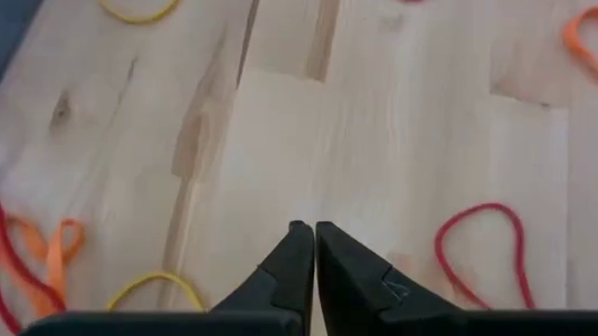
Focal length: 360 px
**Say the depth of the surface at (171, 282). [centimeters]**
The depth is 16.2 centimetres.

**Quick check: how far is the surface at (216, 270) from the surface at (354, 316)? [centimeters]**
Approximately 11.1 centimetres.

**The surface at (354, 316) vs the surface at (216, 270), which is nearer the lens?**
the surface at (354, 316)

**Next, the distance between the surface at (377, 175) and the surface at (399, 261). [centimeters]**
4.2 centimetres

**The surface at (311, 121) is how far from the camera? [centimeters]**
Estimated at 18.5 centimetres.

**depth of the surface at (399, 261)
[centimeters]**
It's about 17.3 centimetres away.

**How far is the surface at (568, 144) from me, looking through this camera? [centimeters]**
The surface at (568, 144) sits about 19.5 centimetres away.

